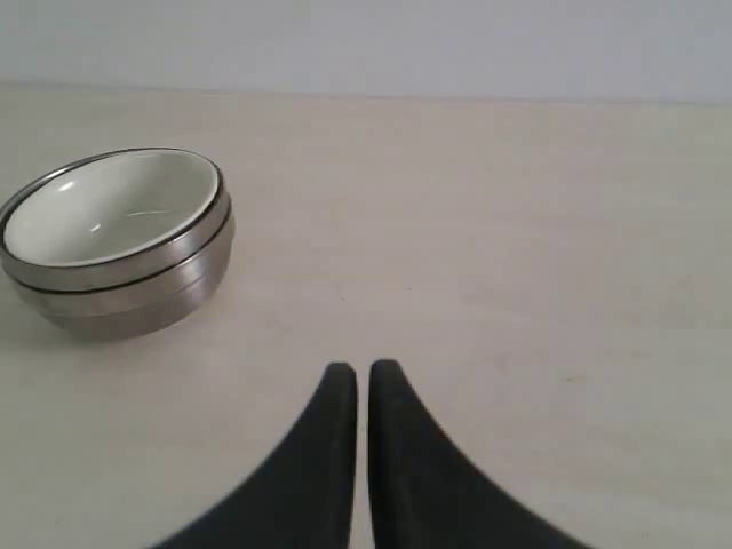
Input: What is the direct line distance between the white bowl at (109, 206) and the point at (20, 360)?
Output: It's about 4.6 in.
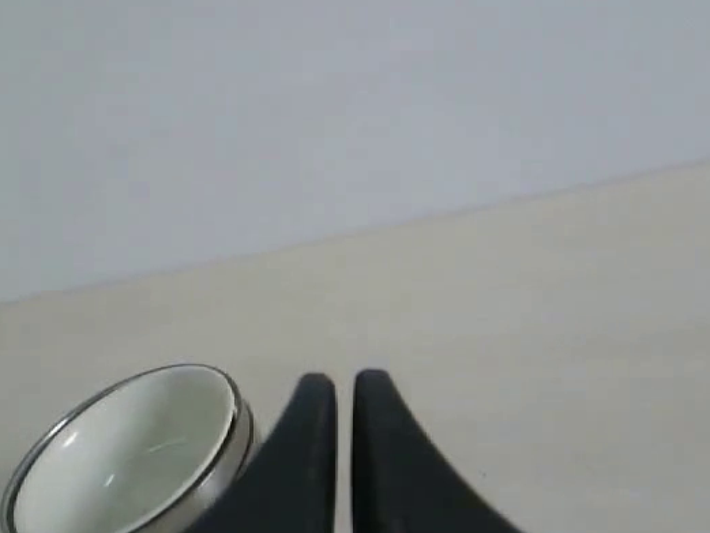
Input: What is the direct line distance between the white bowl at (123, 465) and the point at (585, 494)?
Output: It's about 10.8 in.
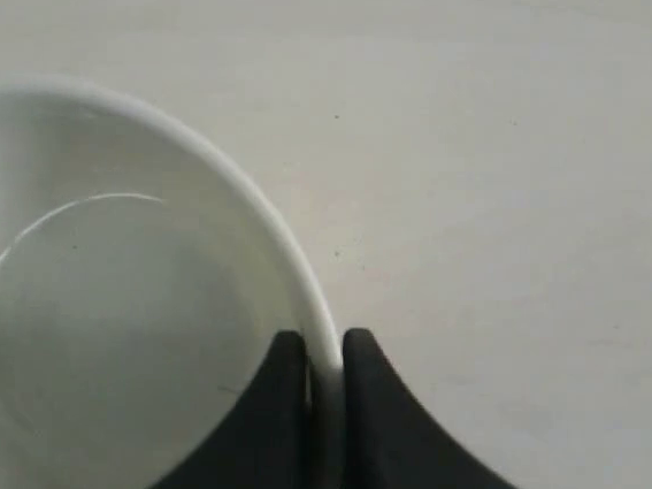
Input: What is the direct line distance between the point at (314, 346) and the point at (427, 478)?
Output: It's about 1.7 in.
